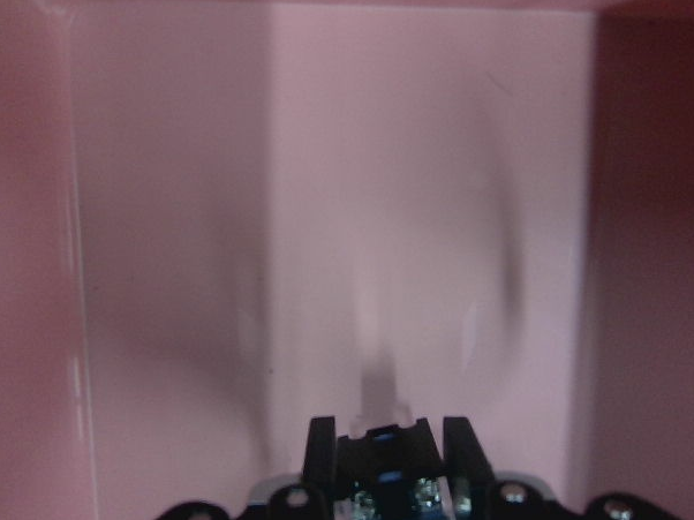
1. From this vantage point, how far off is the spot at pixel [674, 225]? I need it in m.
0.168 m.
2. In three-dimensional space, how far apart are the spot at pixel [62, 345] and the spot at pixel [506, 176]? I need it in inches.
5.7 in.
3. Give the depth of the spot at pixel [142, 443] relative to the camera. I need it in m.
0.171 m.
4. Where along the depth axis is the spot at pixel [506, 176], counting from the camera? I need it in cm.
16.5 cm.
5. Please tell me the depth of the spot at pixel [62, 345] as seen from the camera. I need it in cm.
16.1 cm.
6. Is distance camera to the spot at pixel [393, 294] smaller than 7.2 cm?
No.
